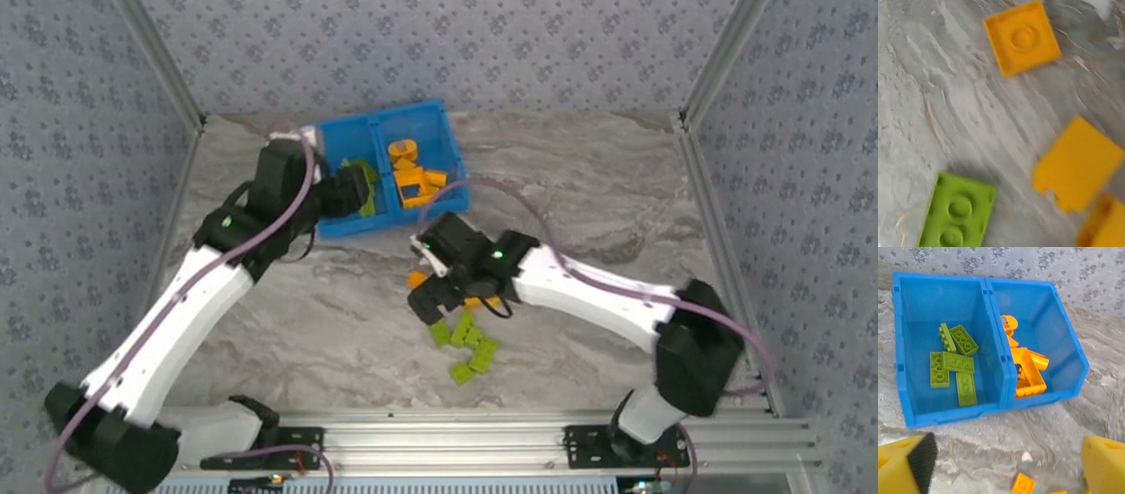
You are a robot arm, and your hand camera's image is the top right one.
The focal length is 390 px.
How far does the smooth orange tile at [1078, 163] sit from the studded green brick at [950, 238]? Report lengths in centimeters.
approximately 7.5 centimeters
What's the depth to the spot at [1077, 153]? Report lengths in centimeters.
approximately 19.5 centimeters
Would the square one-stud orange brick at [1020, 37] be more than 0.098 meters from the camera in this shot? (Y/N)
Y
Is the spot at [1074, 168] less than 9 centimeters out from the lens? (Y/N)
N
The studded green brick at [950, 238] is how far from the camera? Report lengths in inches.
approximately 7.9 inches
